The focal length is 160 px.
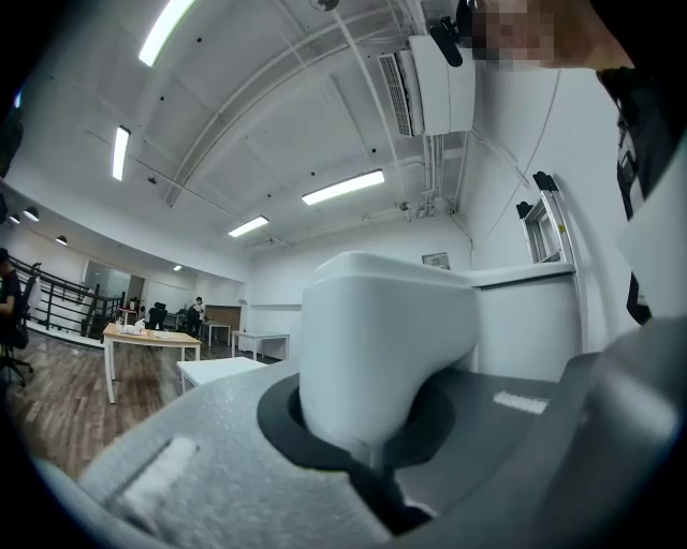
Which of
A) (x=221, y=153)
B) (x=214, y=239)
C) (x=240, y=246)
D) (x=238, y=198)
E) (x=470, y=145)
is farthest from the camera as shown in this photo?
(x=240, y=246)

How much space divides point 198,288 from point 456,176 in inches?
352.14

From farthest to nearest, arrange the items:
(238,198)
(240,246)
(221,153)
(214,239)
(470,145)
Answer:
(240,246) > (214,239) > (238,198) > (221,153) > (470,145)

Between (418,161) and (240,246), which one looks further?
(240,246)

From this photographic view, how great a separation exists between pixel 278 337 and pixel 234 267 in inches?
97.52

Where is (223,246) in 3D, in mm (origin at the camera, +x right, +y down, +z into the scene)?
(-3363, -684, 3816)

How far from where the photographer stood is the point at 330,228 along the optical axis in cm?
345.7

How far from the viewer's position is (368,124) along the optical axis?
1603 mm

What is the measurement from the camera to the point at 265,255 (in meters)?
4.437

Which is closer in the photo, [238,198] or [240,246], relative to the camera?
[238,198]

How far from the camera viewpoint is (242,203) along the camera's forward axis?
9.517 ft

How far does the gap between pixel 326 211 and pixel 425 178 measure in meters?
1.937

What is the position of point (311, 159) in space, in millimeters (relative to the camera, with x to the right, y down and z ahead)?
(-516, -1668, 2114)

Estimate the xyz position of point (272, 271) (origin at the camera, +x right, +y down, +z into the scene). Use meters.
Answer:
(-2.003, 0.023, 4.151)

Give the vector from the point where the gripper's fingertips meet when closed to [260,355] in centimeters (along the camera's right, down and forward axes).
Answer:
(-225.1, 215.4, 355.3)

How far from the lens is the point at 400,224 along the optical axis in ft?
9.913

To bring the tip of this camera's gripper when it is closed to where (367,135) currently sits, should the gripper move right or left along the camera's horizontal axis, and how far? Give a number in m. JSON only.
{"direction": "right", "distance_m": 0.267}

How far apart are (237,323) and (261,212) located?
137.15 inches

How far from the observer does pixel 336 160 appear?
213.3 centimetres

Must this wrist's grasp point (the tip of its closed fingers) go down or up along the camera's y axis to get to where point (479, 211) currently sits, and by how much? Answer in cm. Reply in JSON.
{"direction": "up", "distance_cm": 89.5}

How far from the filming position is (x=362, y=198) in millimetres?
2824

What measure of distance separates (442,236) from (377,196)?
1.379 meters

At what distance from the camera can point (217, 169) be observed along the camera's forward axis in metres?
2.053

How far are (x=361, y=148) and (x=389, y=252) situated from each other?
1.814 meters

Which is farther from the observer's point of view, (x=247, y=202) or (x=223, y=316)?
(x=223, y=316)

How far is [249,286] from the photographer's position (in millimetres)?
4378

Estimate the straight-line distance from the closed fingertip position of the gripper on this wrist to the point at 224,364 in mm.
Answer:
1284
